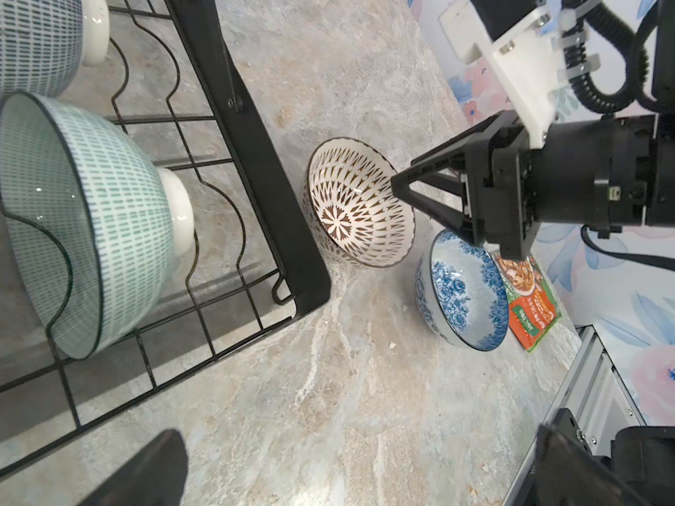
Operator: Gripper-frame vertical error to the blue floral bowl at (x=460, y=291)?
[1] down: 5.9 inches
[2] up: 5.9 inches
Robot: [1] down: 5.9 inches
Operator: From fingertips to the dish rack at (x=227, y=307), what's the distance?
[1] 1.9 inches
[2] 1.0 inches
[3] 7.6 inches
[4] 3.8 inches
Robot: [3] 7.6 inches
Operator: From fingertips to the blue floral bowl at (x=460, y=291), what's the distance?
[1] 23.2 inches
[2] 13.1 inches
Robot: [2] 13.1 inches
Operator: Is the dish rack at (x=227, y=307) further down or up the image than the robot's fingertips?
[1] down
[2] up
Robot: [2] up
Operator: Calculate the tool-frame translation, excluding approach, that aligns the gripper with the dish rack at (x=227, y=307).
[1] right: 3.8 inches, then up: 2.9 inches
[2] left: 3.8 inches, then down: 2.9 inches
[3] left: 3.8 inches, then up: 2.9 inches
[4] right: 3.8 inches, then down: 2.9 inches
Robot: [2] left: 3.8 inches, then down: 2.9 inches
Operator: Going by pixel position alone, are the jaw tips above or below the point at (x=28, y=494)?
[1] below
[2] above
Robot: [2] above
